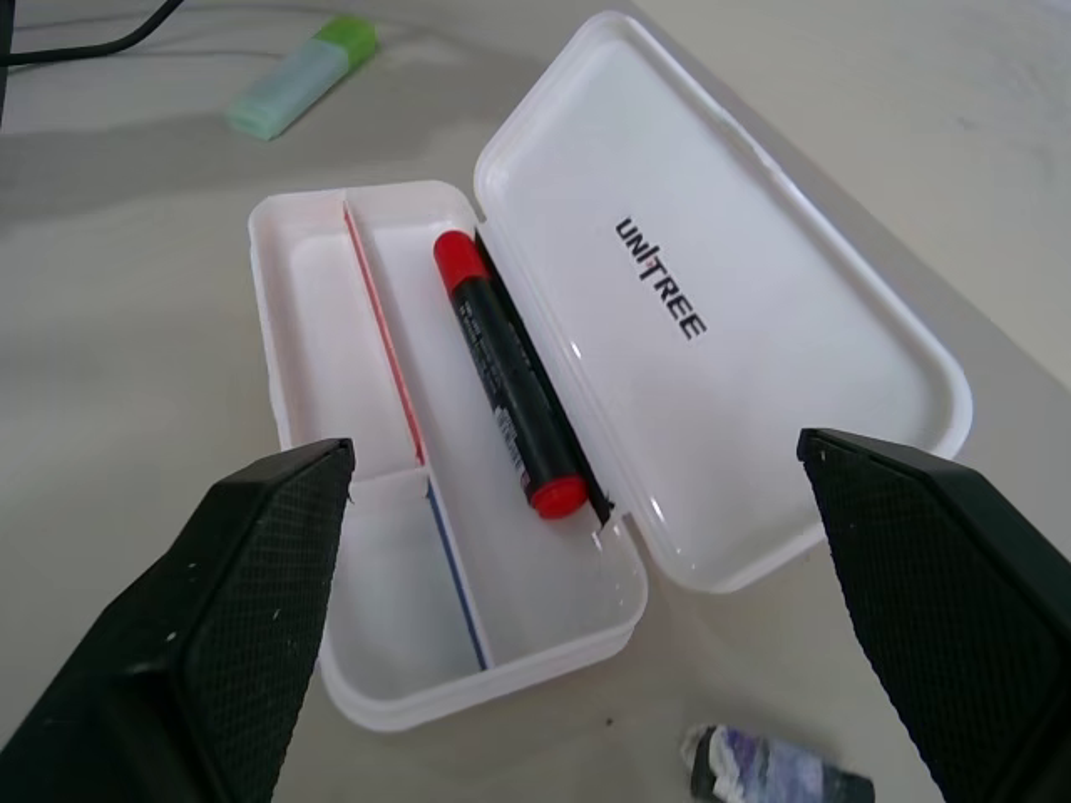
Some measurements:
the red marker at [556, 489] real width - 1.6cm
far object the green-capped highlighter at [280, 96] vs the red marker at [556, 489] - The green-capped highlighter
